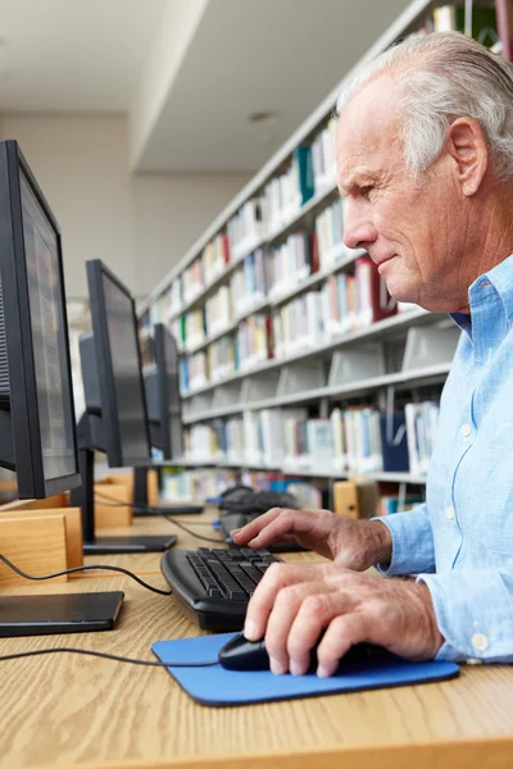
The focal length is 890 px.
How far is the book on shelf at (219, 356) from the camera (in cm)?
607.0
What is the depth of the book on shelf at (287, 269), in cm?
439.5
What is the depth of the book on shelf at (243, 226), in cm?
512.5
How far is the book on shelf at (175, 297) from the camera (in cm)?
730.9
